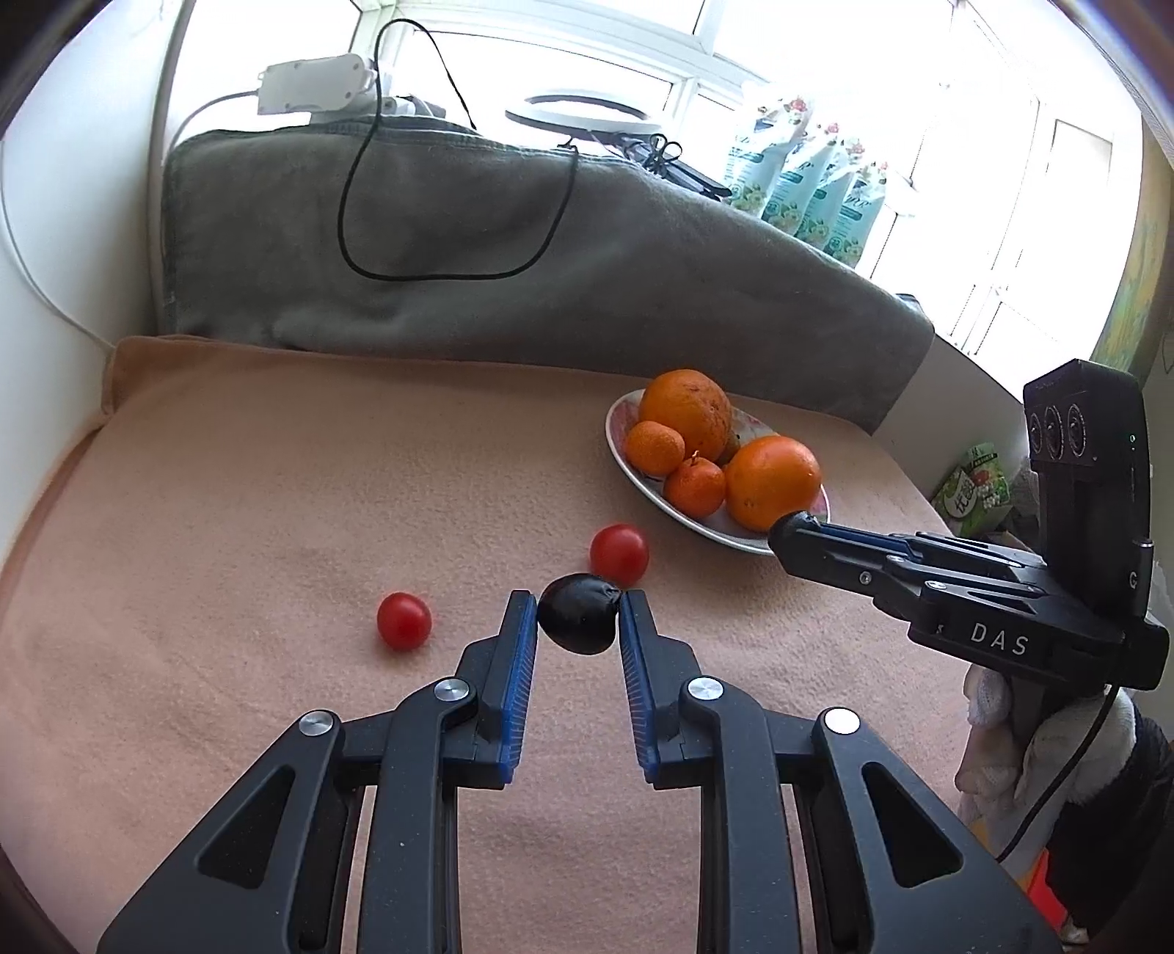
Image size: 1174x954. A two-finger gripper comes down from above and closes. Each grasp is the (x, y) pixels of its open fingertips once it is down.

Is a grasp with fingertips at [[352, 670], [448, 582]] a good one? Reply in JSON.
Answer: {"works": true}

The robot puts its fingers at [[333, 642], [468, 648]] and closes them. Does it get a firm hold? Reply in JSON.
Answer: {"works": false, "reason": "slips"}

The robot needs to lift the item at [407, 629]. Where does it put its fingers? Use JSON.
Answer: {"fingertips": [[348, 663], [455, 589]]}

